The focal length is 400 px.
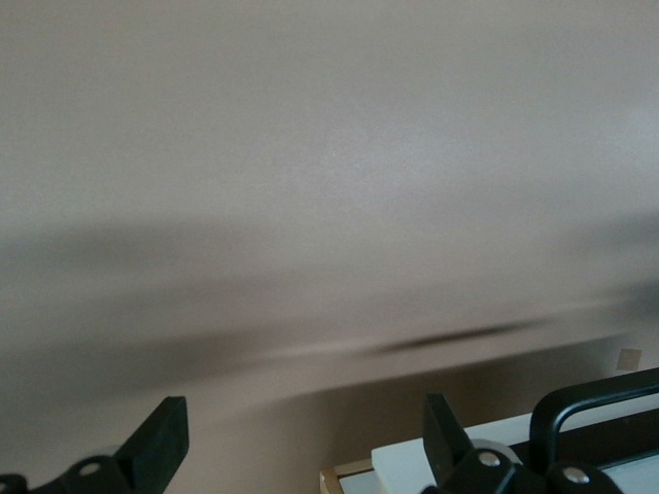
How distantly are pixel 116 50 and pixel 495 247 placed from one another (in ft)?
1.054

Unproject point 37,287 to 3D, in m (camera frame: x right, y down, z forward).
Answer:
(-0.193, 0.024, 0.259)

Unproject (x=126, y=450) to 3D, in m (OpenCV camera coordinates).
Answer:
(-0.060, 0.058, 0.115)

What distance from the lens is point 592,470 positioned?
0.095 metres

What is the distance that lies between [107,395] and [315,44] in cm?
29.1

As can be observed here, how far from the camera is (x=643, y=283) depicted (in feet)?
1.324

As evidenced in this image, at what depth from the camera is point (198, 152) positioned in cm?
27.3

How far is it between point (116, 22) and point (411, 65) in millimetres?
203

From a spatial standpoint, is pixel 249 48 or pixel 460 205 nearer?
pixel 249 48

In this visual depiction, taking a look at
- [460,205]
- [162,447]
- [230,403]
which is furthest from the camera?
[460,205]

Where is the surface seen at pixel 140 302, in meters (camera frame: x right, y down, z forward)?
(-0.135, 0.035, 0.278)

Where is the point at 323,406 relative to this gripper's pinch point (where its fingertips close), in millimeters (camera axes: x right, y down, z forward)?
(3, 66, 165)

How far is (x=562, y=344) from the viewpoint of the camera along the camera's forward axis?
1.272 ft

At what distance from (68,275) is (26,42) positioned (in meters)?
0.144

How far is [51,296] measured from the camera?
0.262 metres

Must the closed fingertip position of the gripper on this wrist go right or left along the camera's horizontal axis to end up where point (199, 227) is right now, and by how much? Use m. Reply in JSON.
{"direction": "left", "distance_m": 0.084}

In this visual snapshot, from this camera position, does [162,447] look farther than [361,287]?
No

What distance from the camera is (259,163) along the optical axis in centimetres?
28.5

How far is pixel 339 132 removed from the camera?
0.974 ft

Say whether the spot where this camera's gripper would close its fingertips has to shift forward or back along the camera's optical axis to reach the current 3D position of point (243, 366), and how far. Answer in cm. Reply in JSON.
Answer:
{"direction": "forward", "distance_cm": 14.1}

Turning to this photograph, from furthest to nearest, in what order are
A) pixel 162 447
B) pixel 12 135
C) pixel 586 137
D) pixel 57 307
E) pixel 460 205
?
1. pixel 586 137
2. pixel 460 205
3. pixel 57 307
4. pixel 12 135
5. pixel 162 447

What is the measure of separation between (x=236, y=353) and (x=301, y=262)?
0.278ft

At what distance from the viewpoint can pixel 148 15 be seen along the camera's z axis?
0.253m

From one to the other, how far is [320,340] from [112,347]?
15.0 cm

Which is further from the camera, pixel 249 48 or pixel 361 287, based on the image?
pixel 361 287

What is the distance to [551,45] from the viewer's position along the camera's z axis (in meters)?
0.333

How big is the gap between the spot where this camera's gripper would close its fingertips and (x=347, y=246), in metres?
0.163
